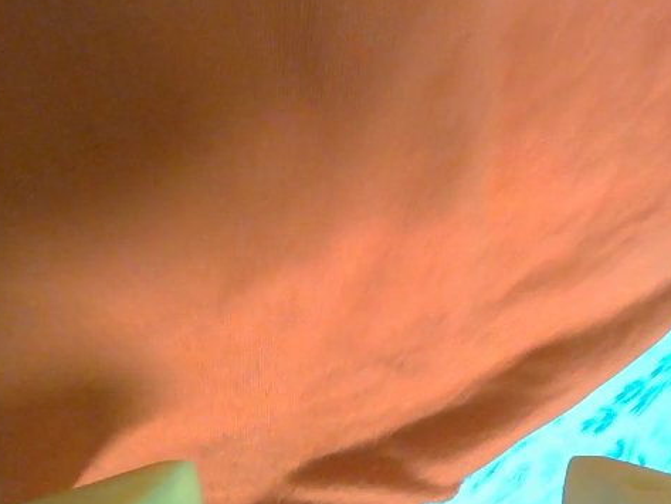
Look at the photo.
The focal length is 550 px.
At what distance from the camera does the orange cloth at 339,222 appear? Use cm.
10.6 cm
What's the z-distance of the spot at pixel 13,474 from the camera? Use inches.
3.9 in
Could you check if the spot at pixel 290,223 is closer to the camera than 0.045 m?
no
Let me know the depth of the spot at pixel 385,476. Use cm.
14.7 cm
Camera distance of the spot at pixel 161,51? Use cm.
8.4 cm
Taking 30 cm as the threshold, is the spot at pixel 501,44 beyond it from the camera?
no
